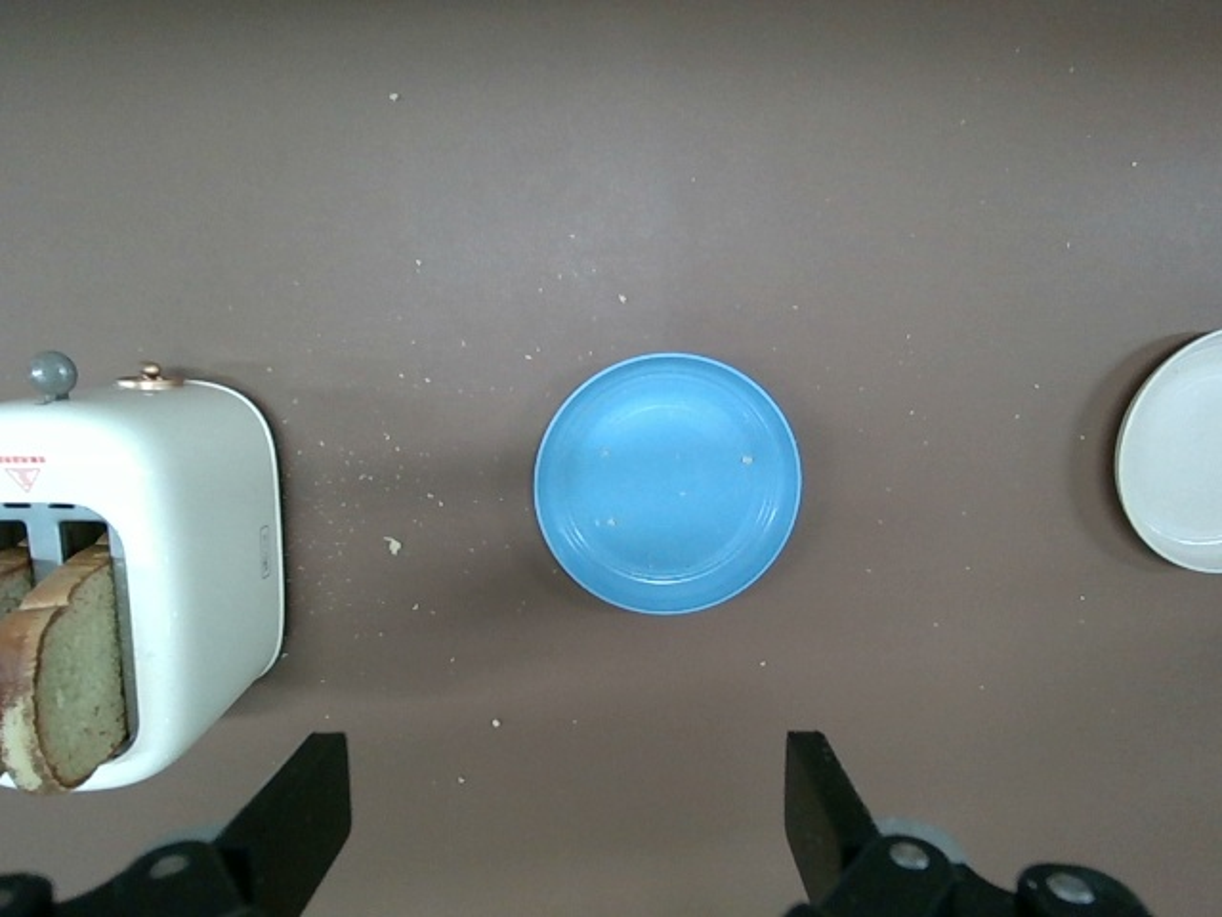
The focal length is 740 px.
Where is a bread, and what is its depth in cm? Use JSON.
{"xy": [62, 658], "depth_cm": 35.8}
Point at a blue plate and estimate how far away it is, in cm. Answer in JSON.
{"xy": [669, 469], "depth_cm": 56.4}
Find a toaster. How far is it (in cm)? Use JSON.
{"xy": [159, 463], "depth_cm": 40.2}
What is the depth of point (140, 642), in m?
0.403
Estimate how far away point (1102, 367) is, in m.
0.579
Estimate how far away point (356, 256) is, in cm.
52.6
